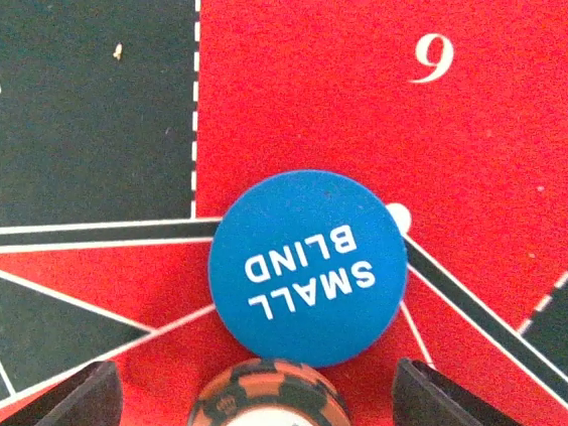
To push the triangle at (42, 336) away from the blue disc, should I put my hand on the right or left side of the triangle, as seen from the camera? Right.
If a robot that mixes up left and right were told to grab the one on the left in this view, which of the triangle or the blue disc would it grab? The blue disc.
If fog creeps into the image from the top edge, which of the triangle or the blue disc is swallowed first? The blue disc.
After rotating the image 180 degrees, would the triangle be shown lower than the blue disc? No.
